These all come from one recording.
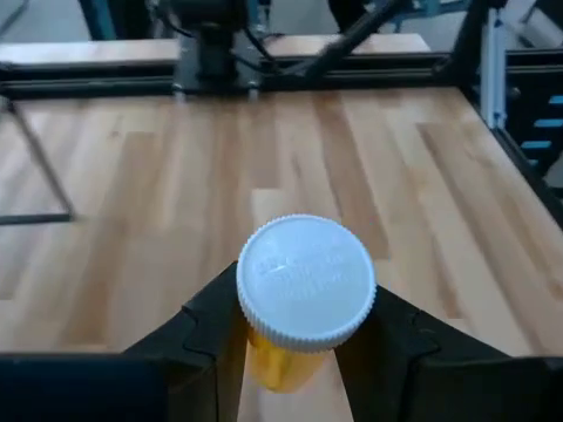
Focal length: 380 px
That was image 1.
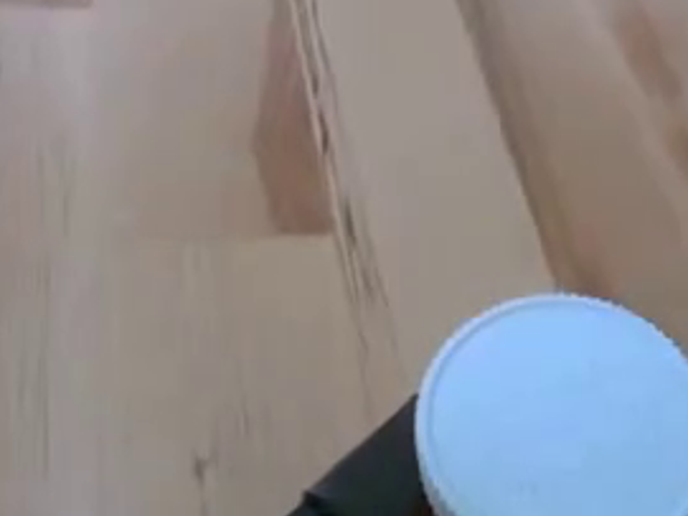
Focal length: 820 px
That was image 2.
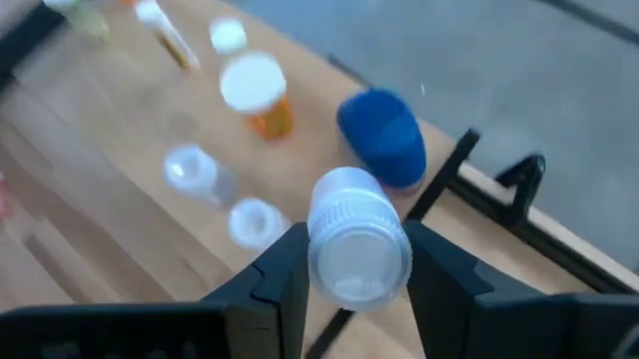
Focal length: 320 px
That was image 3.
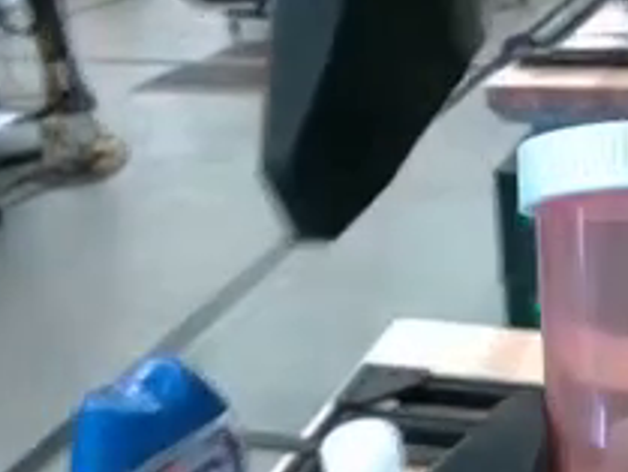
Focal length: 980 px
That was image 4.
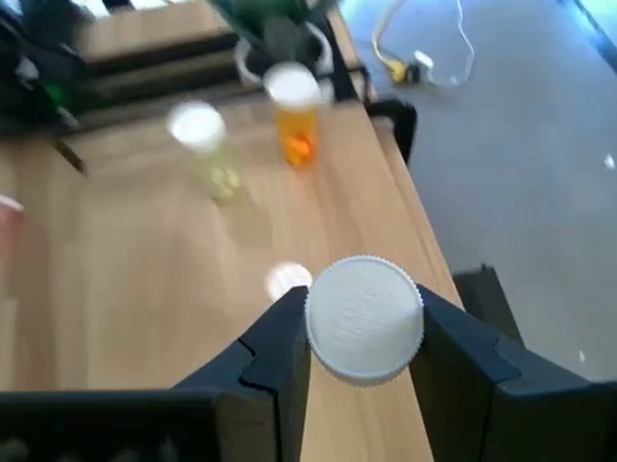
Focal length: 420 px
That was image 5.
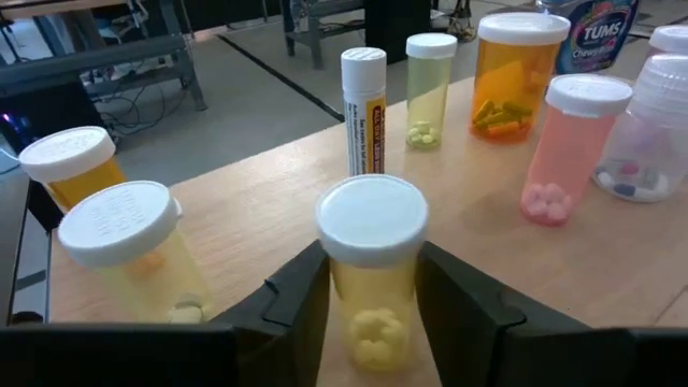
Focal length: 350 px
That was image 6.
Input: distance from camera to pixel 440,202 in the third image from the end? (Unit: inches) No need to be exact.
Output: about 134 inches
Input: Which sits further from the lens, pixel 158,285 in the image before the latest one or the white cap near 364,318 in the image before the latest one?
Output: pixel 158,285 in the image before the latest one
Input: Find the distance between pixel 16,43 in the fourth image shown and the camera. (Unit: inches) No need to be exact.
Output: about 190 inches
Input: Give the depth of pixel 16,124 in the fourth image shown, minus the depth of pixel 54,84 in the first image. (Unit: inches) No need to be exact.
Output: 143 inches
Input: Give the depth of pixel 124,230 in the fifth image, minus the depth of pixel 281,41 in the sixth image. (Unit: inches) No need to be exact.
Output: -145 inches
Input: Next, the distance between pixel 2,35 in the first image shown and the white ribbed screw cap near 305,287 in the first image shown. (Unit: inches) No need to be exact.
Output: about 130 inches
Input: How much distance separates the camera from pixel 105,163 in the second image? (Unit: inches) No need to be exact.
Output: about 7 inches
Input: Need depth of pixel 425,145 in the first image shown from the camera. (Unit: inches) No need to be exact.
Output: about 20 inches
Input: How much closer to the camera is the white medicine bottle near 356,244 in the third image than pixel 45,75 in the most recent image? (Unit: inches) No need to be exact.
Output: 78 inches
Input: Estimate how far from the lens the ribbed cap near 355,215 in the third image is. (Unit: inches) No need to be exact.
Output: about 4 inches
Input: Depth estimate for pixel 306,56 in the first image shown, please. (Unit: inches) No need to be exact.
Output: about 23 inches
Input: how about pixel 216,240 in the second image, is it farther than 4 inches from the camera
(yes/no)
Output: yes
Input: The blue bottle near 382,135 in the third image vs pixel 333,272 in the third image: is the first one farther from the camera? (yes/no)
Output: yes
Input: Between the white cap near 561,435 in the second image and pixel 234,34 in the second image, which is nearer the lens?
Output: the white cap near 561,435 in the second image
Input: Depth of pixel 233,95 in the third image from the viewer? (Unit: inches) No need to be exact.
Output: about 9 inches
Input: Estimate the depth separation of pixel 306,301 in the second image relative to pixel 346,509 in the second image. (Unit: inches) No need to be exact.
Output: about 3 inches
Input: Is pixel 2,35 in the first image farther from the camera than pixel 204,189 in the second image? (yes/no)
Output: yes
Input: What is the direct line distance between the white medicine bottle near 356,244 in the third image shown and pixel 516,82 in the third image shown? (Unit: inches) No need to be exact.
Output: about 61 inches
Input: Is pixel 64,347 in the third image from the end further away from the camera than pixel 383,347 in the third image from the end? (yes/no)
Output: yes
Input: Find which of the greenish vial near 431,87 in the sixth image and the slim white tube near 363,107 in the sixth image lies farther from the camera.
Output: the greenish vial
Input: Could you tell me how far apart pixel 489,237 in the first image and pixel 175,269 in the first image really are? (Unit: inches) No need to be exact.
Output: about 13 inches
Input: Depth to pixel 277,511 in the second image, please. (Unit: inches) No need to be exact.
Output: about 5 inches
